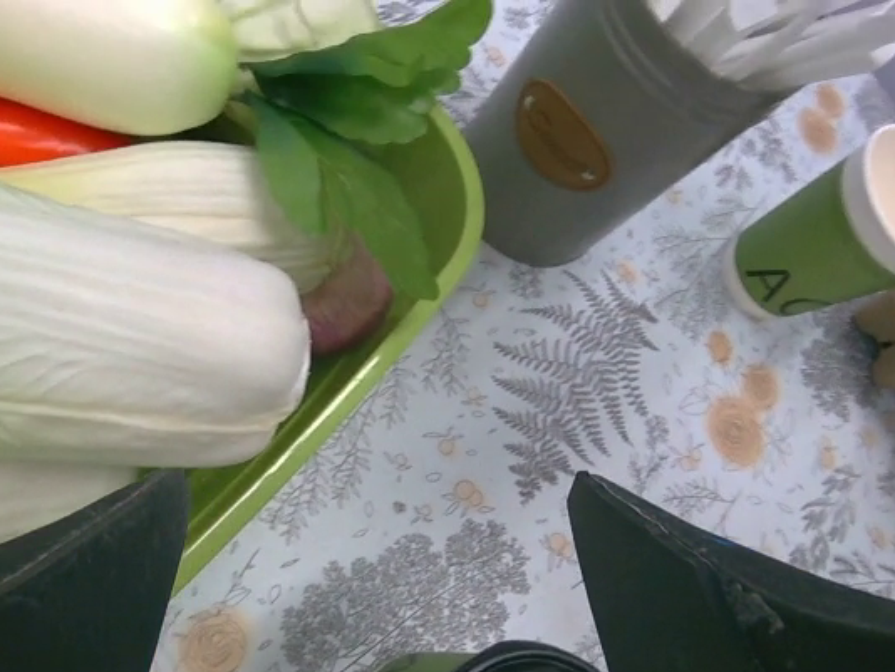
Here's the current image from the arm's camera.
| L/R offset to the lidless green cup at pixel x=852, y=235 | 25.2 cm right. |
| camera depth of the lidless green cup at pixel x=852, y=235 | 35.0 cm. |
